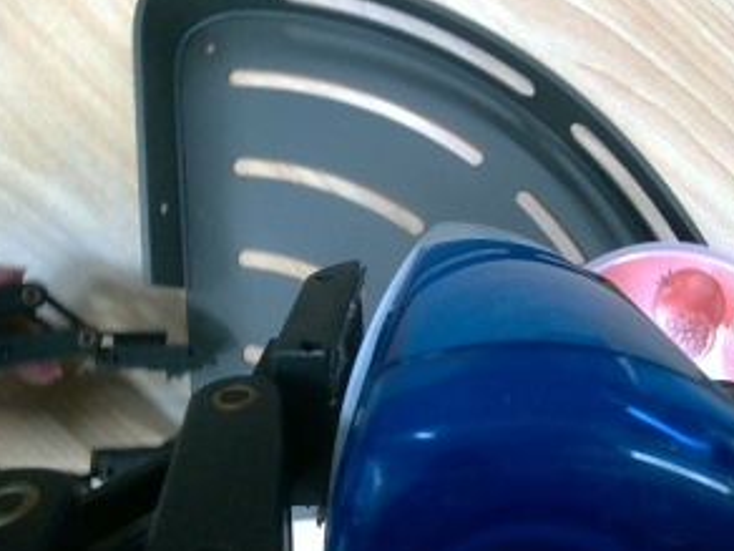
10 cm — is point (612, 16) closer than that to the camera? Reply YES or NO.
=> NO
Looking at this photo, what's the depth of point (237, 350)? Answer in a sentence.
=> Point (237, 350) sits 24 cm from the camera.
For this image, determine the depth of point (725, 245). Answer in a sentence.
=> Point (725, 245) sits 23 cm from the camera.
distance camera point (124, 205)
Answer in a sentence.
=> Measured from the camera, point (124, 205) is 25 cm away.
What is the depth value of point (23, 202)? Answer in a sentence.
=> The range from the camera to point (23, 202) is 25 cm.
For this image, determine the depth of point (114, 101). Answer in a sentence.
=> From where the picture was taken, point (114, 101) is about 25 cm away.
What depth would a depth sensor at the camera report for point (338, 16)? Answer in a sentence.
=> From the viewpoint of this photo, point (338, 16) is 24 cm away.
